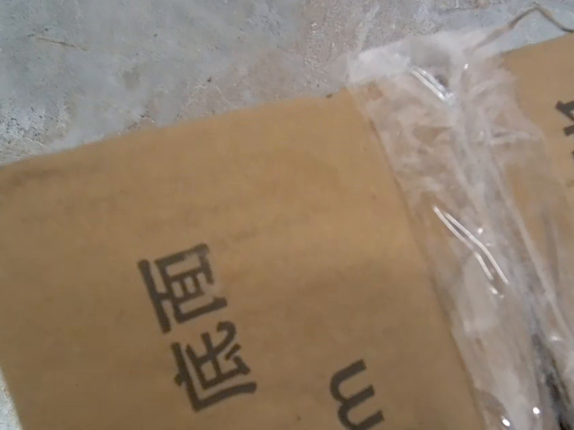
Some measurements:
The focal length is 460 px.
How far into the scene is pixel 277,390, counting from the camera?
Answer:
3.0 inches
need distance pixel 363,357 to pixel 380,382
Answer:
0.2 inches
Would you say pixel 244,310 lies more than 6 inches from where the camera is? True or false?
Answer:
false
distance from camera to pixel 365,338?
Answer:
3.4 inches
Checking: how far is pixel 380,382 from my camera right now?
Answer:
3.3 inches
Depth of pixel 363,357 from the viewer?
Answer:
3.3 inches
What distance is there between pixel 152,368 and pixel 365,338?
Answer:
1.6 inches
